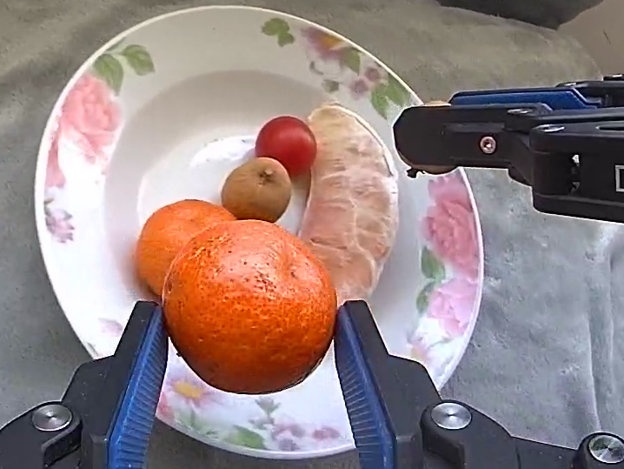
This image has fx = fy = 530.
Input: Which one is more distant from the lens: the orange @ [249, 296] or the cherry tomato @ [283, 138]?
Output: The cherry tomato.
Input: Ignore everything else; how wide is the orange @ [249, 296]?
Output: 3.9 cm.
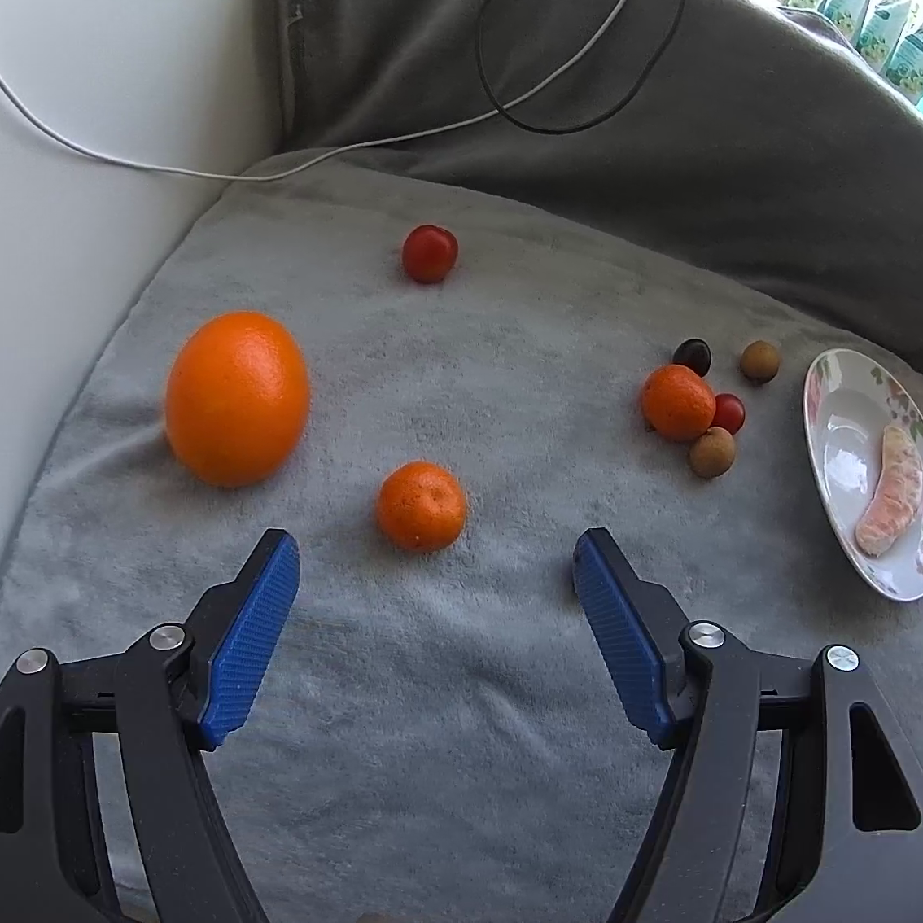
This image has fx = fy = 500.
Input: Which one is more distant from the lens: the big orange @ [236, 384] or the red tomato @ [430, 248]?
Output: The red tomato.
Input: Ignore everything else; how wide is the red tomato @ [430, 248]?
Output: 3.1 cm.
